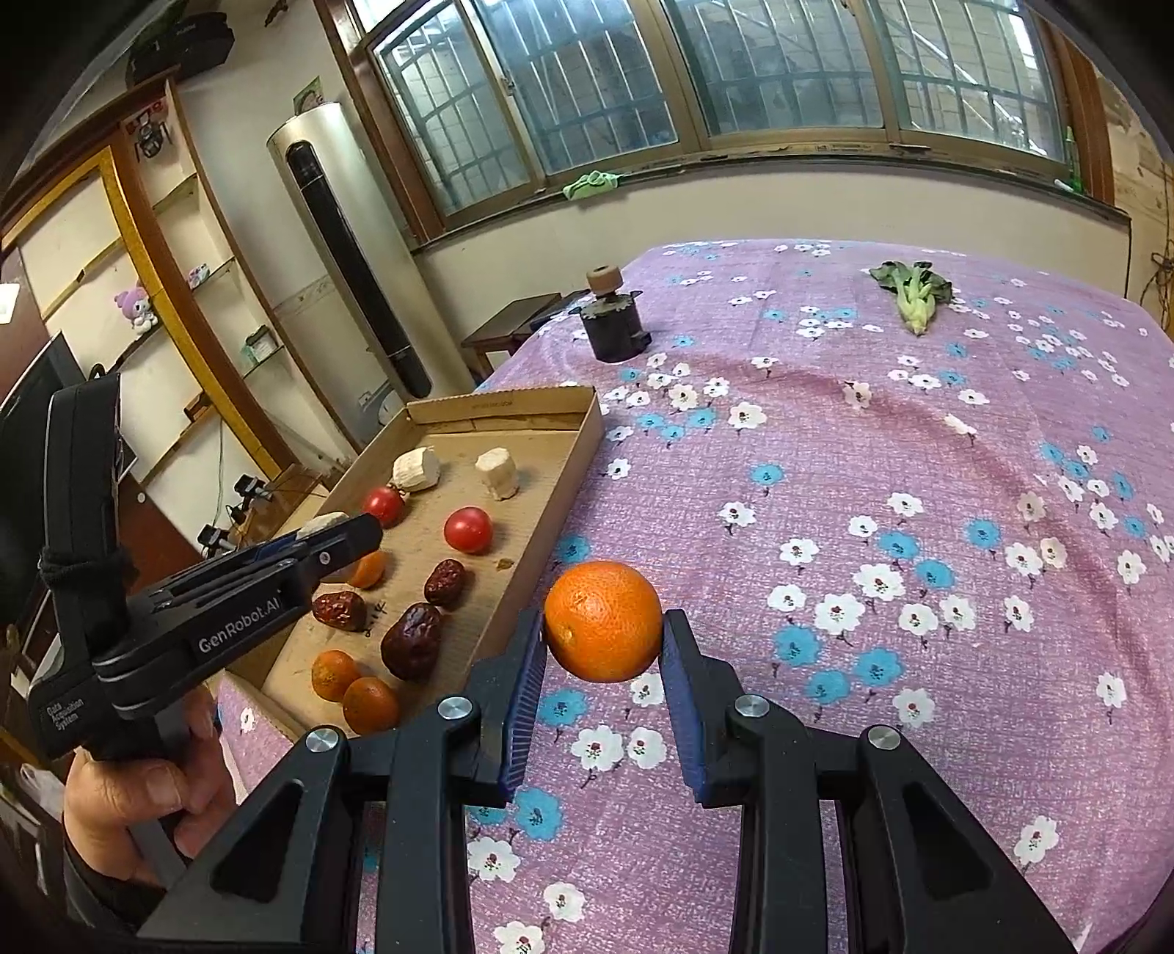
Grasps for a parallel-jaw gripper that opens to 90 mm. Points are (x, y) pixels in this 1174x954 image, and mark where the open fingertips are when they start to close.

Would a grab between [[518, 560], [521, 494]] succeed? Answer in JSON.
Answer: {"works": false, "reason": "misses"}

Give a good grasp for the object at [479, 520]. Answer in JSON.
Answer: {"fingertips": [[431, 555], [517, 516]]}

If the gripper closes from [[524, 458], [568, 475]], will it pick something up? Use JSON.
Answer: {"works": false, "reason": "slips"}

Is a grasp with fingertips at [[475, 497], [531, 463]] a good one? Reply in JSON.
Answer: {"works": true}

